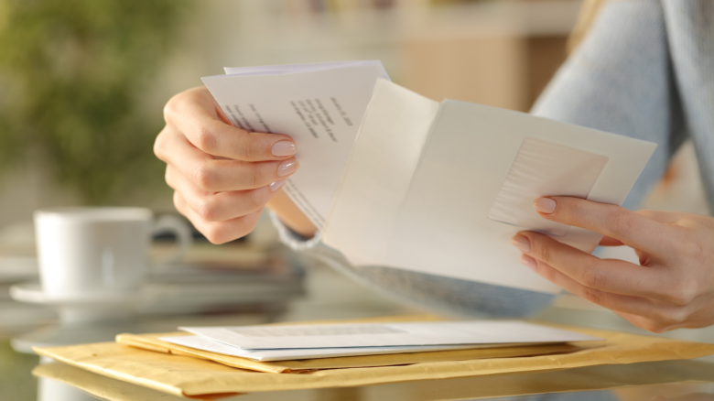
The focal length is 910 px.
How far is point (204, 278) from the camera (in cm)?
80.5
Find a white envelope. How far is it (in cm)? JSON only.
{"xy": [388, 335], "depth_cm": 48.4}
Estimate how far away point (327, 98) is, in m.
0.471
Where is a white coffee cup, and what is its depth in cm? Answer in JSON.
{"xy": [99, 249], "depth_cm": 67.6}
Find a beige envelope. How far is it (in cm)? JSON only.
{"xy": [340, 361], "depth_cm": 43.6}
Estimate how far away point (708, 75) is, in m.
0.740
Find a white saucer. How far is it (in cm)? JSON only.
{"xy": [78, 300], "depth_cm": 64.0}
